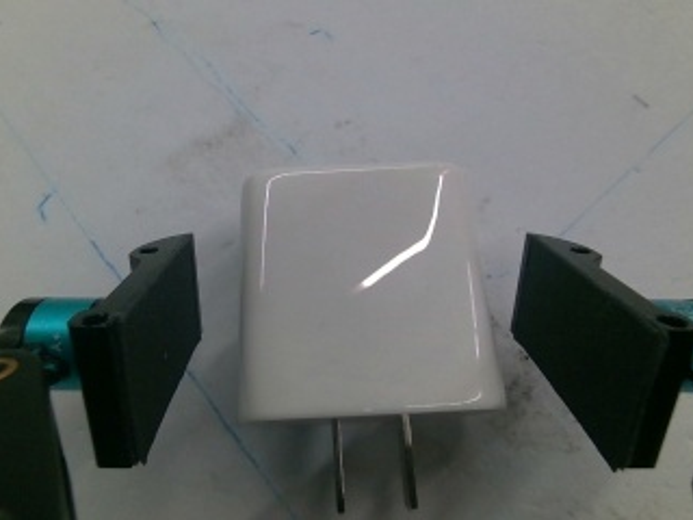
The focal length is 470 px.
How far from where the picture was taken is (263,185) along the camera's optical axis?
0.315 feet

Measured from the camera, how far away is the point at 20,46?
13.7 centimetres

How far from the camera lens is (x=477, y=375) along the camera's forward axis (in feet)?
0.277

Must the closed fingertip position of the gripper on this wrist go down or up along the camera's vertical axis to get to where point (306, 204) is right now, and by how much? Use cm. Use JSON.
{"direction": "up", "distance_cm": 1.9}

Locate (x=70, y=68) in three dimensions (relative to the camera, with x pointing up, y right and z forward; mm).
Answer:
(57, -82, 134)

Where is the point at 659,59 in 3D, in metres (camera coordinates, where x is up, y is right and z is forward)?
(0.059, 0.091, 0.143)

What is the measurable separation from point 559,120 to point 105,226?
4.93 inches

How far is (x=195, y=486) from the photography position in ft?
0.313

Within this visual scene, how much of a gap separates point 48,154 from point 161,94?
0.035 meters

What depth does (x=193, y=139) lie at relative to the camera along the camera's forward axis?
0.416ft

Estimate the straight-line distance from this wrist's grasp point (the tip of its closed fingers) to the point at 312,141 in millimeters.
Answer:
43

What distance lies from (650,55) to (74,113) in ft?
0.553

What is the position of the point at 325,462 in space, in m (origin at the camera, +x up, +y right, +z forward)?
(-0.043, -0.004, 0.098)

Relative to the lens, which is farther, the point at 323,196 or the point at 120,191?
the point at 120,191

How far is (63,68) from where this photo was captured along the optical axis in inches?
5.28

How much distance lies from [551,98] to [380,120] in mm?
49

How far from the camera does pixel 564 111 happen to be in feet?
0.441

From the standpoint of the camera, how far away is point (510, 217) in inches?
4.78

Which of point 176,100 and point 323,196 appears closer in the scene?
point 323,196

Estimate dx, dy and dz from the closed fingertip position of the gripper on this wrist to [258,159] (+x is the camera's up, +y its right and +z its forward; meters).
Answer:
(0.034, -0.026, 0.011)

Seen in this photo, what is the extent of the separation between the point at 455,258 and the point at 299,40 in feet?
0.293

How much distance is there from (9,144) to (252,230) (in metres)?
0.085

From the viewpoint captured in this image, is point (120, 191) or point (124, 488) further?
point (120, 191)

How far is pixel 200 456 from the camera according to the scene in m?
0.098

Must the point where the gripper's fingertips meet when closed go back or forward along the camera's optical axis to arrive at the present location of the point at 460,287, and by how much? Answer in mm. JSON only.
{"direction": "back", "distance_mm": 24}
